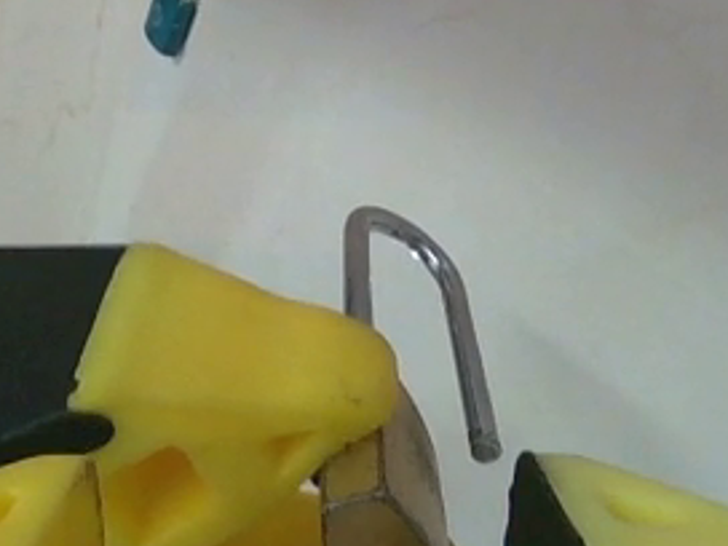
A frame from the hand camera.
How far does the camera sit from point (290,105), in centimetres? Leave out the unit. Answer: 34.9
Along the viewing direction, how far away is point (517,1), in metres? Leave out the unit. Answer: 0.257
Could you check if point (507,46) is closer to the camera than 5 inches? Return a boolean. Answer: false
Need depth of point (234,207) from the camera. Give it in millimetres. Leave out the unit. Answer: 384
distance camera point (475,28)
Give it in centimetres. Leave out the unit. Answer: 27.0
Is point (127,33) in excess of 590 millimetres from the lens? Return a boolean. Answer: false
